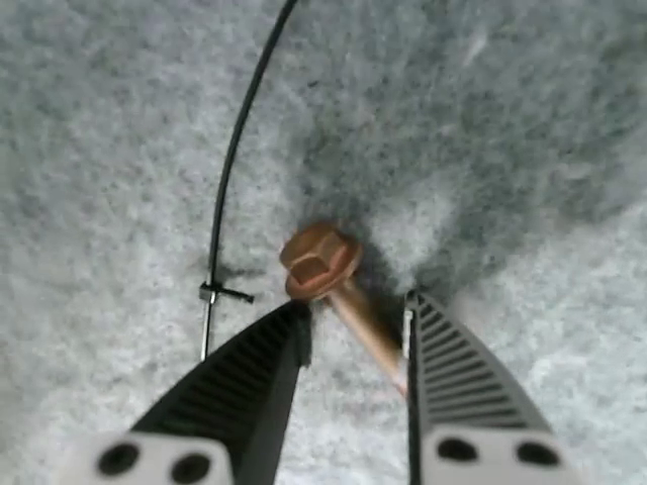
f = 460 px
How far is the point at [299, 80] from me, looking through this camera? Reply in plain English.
The point at [299, 80] appears at a camera distance of 9.9 cm.
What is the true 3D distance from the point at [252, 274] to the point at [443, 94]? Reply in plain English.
The segment joining the point at [252, 274] and the point at [443, 94] has a length of 6.4 cm.
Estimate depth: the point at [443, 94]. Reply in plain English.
The distance from the camera to the point at [443, 94] is 9.8 cm.
